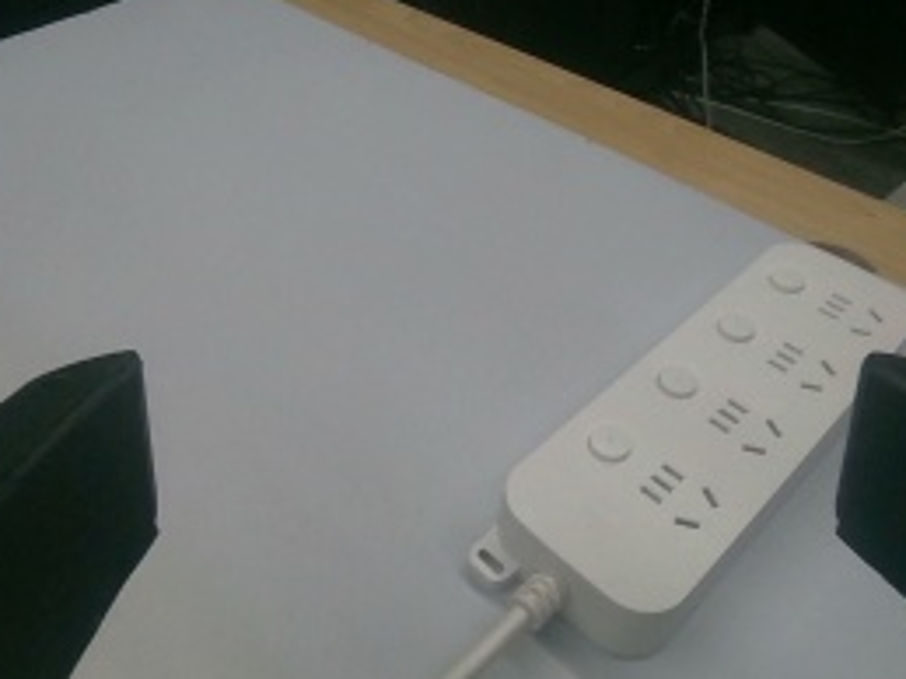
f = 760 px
[request] Can you estimate how wide the power strip near column 701, row 439 actually is?
[A] 66 mm
[B] 124 mm
[reply] A
[request] So how far away from us is the power strip near column 701, row 439 in this picture?
[A] 538 mm
[B] 131 mm
[C] 266 mm
[reply] C
